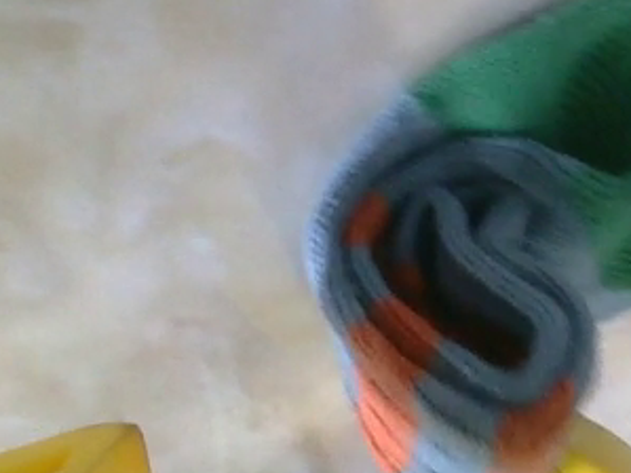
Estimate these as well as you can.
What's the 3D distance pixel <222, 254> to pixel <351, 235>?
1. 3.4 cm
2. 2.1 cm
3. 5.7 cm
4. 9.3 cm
2
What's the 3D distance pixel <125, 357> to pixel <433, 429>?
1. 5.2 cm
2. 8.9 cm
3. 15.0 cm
1
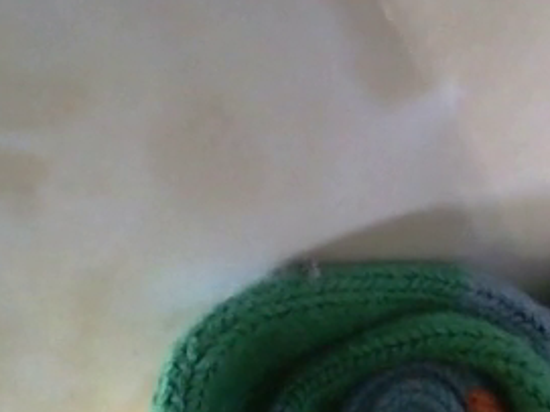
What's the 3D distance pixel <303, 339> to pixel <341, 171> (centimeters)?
1.9 cm
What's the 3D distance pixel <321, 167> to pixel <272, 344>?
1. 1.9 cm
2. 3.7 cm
1
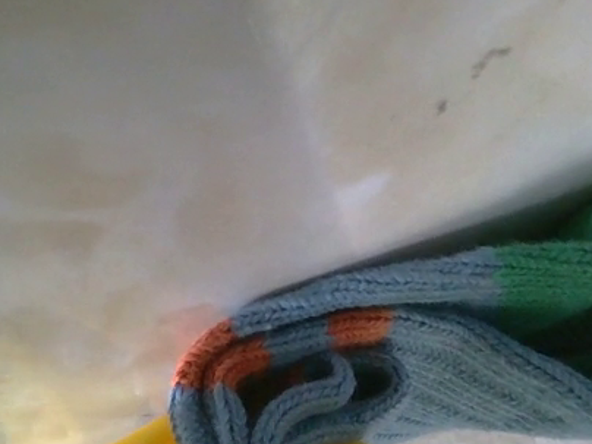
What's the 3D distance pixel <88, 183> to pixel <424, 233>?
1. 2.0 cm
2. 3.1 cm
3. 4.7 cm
3
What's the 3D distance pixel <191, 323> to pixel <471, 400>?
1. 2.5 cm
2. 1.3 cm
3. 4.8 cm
3
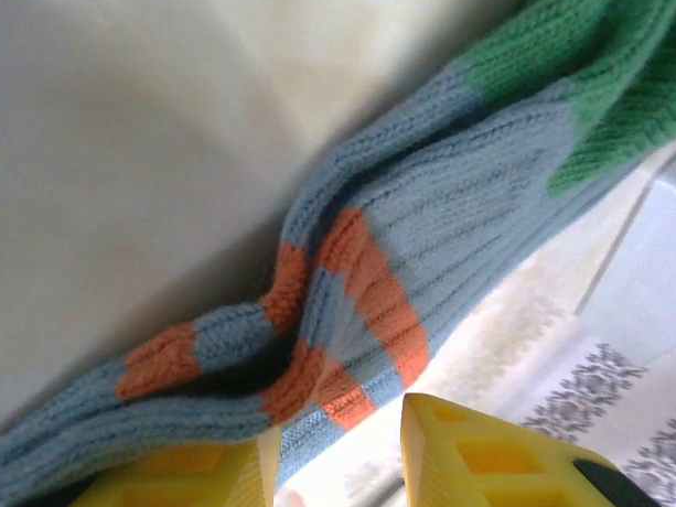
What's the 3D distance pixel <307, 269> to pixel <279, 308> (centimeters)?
0.7 cm
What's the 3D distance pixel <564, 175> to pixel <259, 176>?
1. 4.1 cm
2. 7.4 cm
2
